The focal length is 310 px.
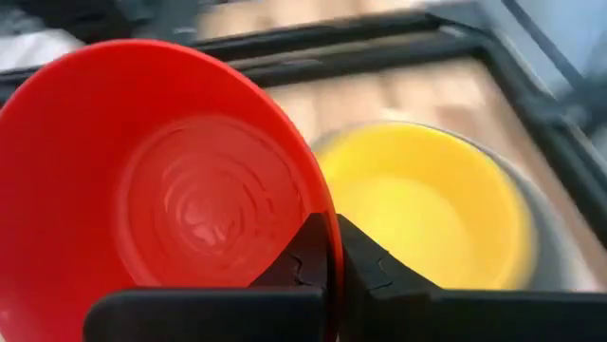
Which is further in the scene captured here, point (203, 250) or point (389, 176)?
point (389, 176)

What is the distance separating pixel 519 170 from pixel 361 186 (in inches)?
5.28

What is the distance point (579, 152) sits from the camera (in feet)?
0.762

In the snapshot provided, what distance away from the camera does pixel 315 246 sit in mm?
78

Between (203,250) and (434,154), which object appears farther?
(434,154)

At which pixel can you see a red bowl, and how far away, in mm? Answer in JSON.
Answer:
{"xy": [161, 189], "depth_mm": 134}

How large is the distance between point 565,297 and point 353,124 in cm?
26.1

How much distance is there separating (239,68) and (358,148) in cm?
18.3

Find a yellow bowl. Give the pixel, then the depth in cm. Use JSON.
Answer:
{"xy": [421, 204], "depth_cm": 21.3}

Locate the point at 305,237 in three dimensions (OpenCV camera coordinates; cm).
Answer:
(0.1, 1.8, 8.3)

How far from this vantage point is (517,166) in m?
0.246

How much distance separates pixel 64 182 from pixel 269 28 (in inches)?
12.21

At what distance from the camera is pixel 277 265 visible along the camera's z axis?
0.067m

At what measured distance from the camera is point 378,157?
0.219 m

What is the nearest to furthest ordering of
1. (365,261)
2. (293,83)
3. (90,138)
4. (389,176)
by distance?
(365,261)
(90,138)
(389,176)
(293,83)

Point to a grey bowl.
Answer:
(560, 252)

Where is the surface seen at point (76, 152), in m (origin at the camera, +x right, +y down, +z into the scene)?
(-0.088, -0.008, 0.120)

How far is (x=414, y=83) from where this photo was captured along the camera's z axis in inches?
12.15

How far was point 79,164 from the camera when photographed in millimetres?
122

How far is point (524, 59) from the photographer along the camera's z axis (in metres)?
0.285
